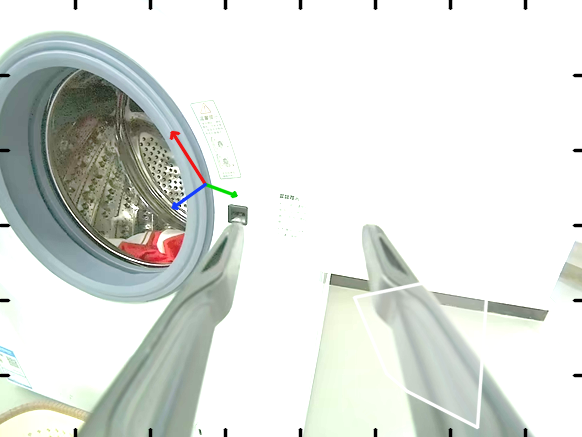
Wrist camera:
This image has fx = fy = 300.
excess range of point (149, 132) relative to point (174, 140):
18 inches.
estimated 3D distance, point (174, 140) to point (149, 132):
21 inches.
